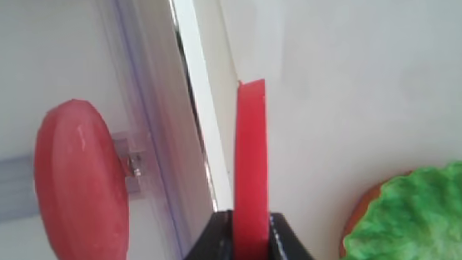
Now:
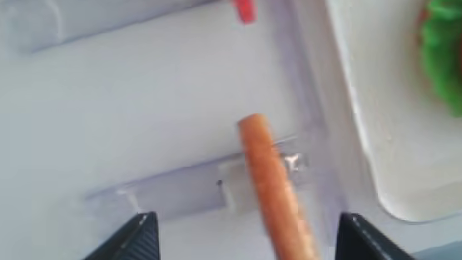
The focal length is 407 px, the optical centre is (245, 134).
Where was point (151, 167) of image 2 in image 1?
out of view
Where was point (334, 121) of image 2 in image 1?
out of view
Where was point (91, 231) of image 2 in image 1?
out of view
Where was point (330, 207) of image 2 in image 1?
out of view
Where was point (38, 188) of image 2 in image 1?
out of view
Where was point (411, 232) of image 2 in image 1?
out of view
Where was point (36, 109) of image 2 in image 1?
out of view
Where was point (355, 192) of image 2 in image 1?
out of view
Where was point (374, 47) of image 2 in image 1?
hidden
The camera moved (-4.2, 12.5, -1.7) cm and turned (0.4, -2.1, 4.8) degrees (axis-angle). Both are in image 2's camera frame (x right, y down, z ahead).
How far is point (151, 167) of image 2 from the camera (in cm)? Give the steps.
In image 1: out of view, so can't triangulate
Estimated depth: about 26.9 cm
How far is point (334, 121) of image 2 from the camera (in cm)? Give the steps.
In image 1: out of view, so can't triangulate
Estimated depth: about 26.9 cm
